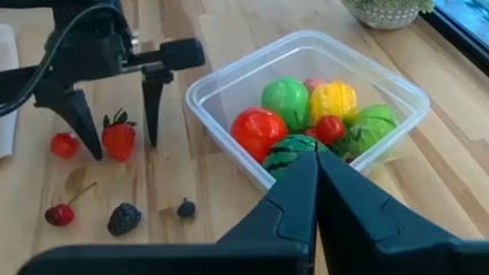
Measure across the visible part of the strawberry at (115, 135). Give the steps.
Real size ≈ 3.2 cm
Opposite edges: (102, 135), (135, 135)
Size in the image = 135 − 102 = 33 px
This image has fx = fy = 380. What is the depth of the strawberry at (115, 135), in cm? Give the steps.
Depth = focal length × real size ÷ size in the image = 380 × 3.2 ÷ 33 = 36.8 cm
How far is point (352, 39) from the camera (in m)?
0.522
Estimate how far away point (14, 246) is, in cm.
31.0
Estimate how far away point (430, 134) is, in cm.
39.2
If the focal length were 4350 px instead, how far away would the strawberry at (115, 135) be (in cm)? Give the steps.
Depth = focal length × real size ÷ size in the image = 4350 × 3.2 ÷ 33 = 421.8 cm
